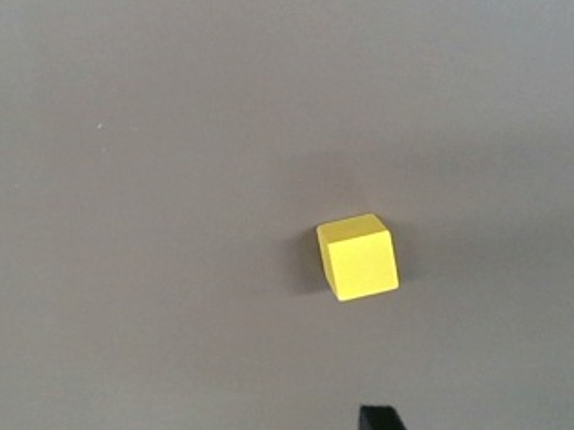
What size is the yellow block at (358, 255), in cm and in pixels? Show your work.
Actual size ≈ 6.3 cm
Endpoints: (350, 219), (367, 296)
Apparent size = √((367 − 350)² + (296 − 219)²) = 79 px
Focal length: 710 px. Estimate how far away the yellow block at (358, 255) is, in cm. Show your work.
Depth = focal length × actual size / apparent size = 710 × 6.3 / 79 = 56.6 cm
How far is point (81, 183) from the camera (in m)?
0.578
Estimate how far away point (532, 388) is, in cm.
63.0
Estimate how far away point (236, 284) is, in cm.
60.2
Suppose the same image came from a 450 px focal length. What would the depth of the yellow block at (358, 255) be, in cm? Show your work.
Depth = focal length × actual size / apparent size = 450 × 6.3 / 79 = 35.9 cm
